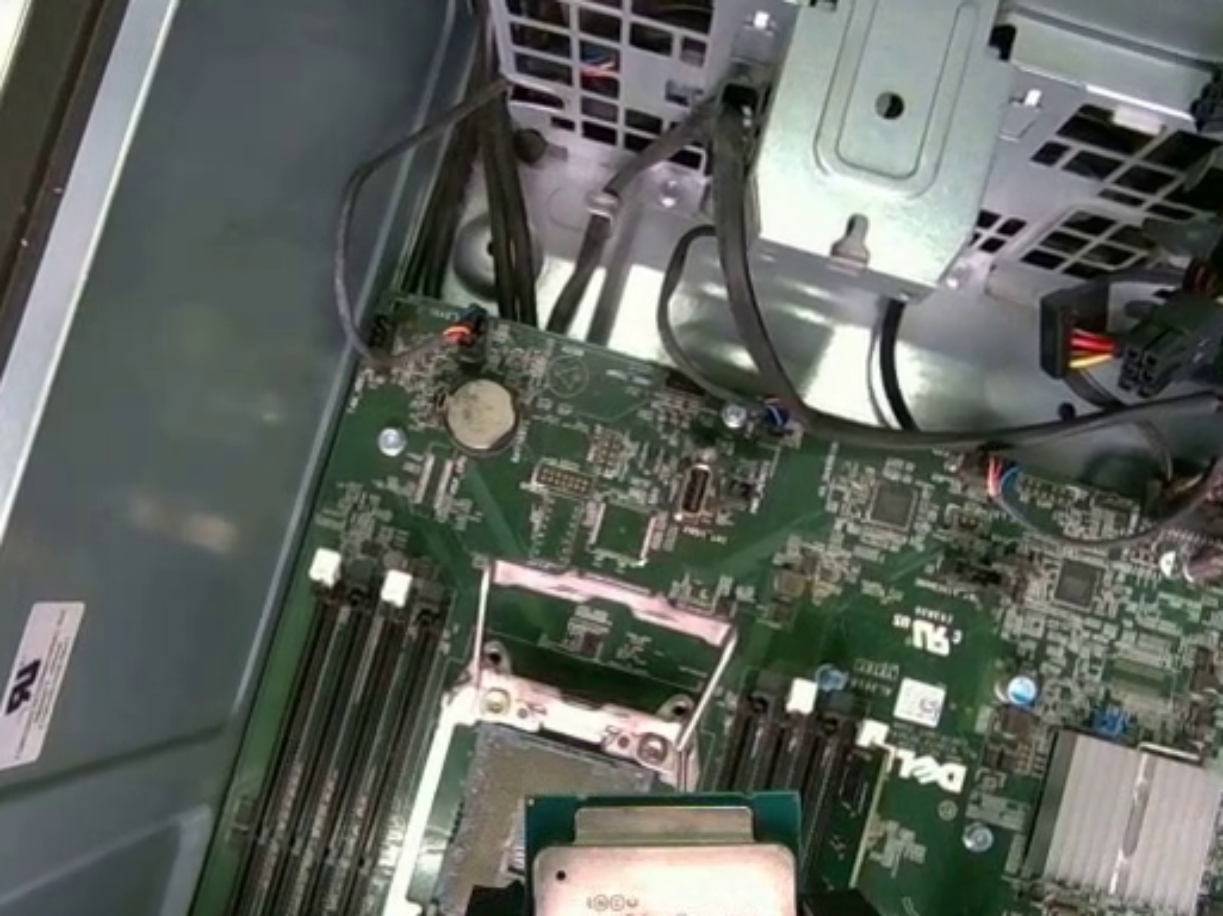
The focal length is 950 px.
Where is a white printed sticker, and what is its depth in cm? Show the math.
Pixel: (41, 661)
Edges: (8, 768), (58, 601)
Size in the image = √((58 − 8)² + (768 − 601)²) = 174 px
Real size ≈ 3.1 cm
Depth = focal length × real size ÷ size in the image = 950 × 3.1 ÷ 174 = 16.9 cm
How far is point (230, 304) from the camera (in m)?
0.191
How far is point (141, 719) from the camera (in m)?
0.209
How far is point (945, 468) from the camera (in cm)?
27.8
